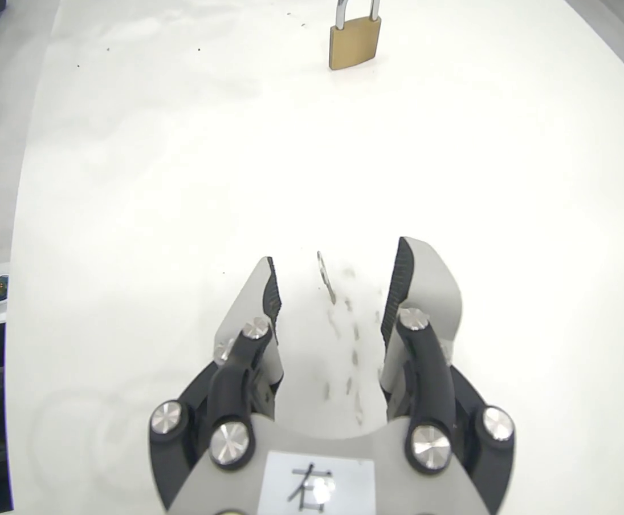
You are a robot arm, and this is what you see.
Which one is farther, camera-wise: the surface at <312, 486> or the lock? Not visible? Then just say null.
the lock
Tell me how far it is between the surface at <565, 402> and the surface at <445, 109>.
0.22 metres
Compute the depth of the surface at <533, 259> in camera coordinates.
0.17 metres
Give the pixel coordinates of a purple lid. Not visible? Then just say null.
null
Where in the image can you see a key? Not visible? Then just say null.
<326, 278>
